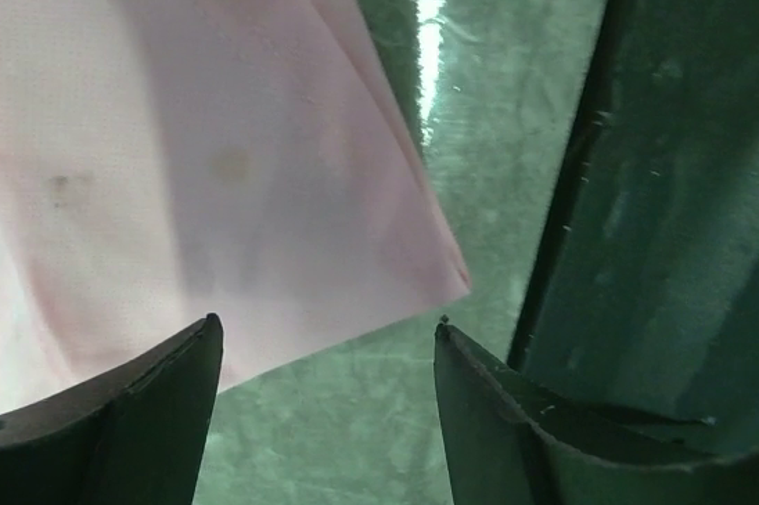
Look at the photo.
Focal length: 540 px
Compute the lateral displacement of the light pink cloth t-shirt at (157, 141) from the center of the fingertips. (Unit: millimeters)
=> left 44 mm
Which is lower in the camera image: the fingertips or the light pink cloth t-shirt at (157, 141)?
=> the fingertips
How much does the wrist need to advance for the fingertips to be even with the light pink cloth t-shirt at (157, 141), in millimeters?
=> 32 mm
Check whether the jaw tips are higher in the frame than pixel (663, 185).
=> no
